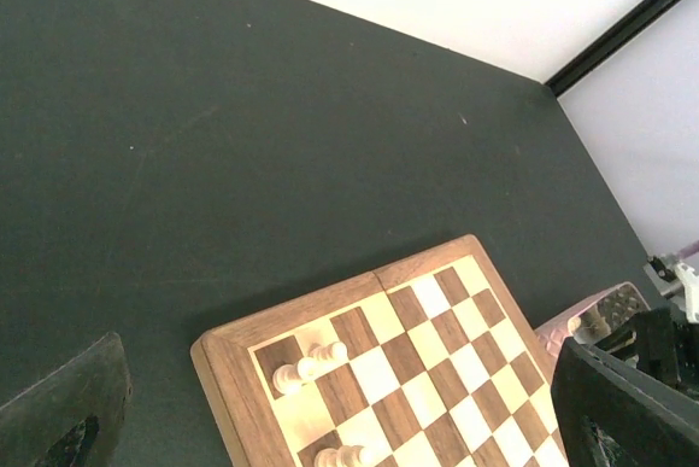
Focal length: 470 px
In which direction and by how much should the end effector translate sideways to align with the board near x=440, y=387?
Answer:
right by 7.0 centimeters
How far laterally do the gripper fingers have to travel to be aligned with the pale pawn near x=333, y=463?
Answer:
left by 0.5 centimeters
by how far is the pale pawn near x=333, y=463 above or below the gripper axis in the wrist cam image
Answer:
down by 16.9 centimeters
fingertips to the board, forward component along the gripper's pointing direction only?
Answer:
17.8 centimeters
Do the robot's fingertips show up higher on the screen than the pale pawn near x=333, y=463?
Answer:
yep
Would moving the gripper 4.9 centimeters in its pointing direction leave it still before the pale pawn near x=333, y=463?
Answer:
yep
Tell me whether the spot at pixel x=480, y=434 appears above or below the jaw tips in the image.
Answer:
below
